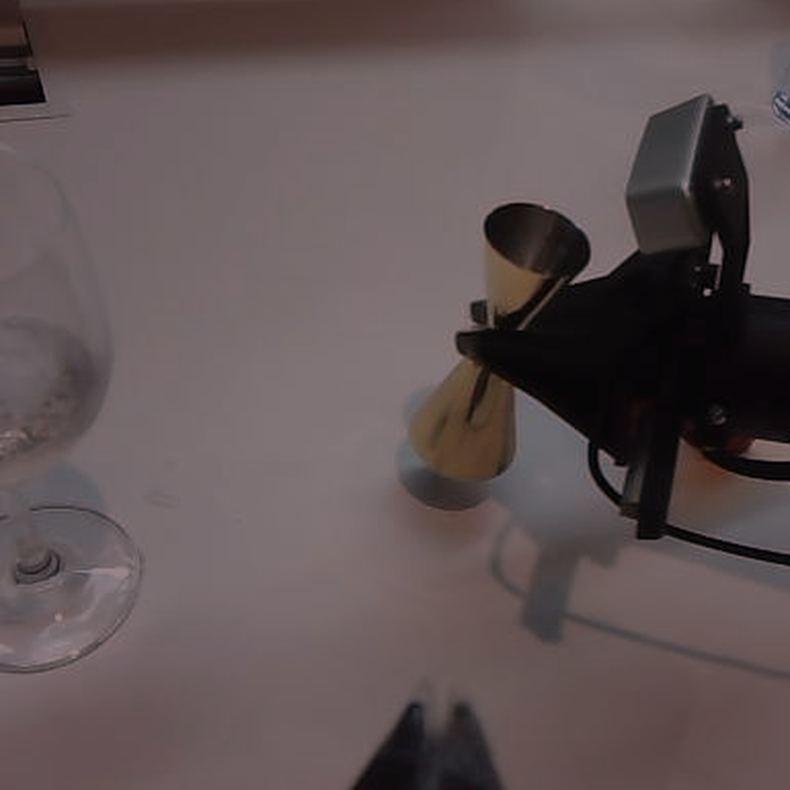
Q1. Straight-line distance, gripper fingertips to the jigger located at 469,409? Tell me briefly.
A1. My estimate: 13 inches.

